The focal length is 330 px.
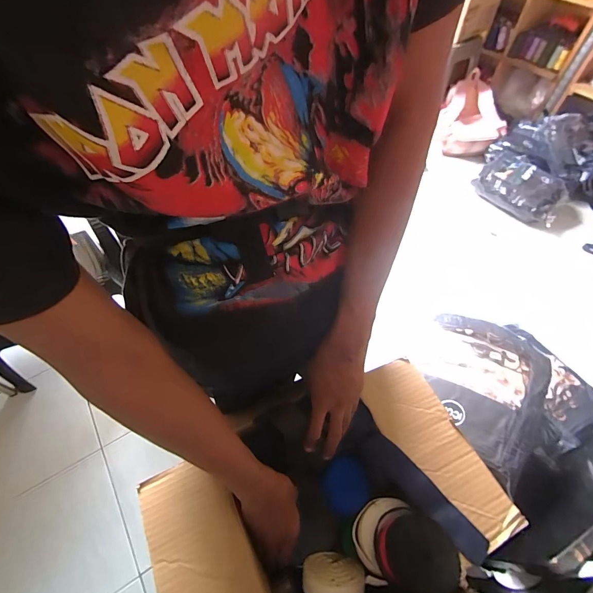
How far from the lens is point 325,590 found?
1.278 ft

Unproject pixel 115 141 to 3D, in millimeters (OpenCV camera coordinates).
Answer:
(-86, -73, 156)

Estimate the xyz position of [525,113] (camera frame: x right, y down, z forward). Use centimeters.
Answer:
(136.9, -109.3, 206.1)

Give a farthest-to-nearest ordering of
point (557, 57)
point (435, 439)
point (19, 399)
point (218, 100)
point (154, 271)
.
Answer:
1. point (557, 57)
2. point (19, 399)
3. point (435, 439)
4. point (154, 271)
5. point (218, 100)

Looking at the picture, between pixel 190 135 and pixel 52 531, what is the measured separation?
3.960 ft

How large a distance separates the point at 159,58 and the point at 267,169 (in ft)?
0.29

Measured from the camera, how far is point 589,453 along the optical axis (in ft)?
2.76

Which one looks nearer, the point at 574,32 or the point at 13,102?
the point at 13,102

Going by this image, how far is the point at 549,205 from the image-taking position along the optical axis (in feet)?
5.47

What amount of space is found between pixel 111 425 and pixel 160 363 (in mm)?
1049

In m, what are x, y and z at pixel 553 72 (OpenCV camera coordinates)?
(1.424, -1.239, 1.926)

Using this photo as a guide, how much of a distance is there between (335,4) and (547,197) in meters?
1.90

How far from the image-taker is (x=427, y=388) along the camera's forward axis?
0.53 metres

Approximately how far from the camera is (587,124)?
5.933 ft

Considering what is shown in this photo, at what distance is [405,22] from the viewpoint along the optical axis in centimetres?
20.6

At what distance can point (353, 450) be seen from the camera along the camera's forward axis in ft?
1.51

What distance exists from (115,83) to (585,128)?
2.43 m

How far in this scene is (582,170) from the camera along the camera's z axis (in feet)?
5.73

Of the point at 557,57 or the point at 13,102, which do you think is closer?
the point at 13,102

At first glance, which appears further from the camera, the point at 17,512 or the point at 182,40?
the point at 17,512

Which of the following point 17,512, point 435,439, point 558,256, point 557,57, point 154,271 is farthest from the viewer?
point 557,57

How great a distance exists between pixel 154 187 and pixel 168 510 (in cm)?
41.8

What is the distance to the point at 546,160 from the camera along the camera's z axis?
183.6cm
